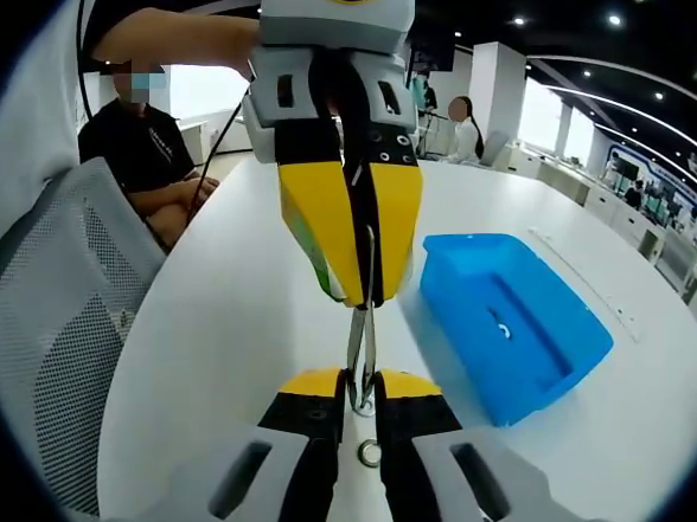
1. Is the camera more than 10 inches away from the spot at pixel (362, 445)?
No
2. Is the spot at pixel (312, 309) nearer than 20 inches to the camera or not?
Yes
3. Tell me the distance from the viewpoint to the spot at pixel (536, 340). Tell me briefly.
Around 6.9 inches.
4. Distance of the spot at pixel (312, 309) relative to the spot at pixel (189, 382)? Tell me briefly.
My estimate is 4.7 inches.
5. What depth does the camera see the spot at pixel (268, 352) at? Tell me briefly.
That's 6.6 inches.
6. farther from camera: the spot at pixel (498, 92) or the spot at pixel (426, 410)? Tell me briefly.
the spot at pixel (498, 92)
7. depth of the spot at pixel (189, 382)
Tell me briefly.
Its depth is about 5.3 inches.
8. How far is the spot at pixel (362, 445) to the spot at pixel (268, 352)? Tell me briefly.
The distance is about 3.7 inches.
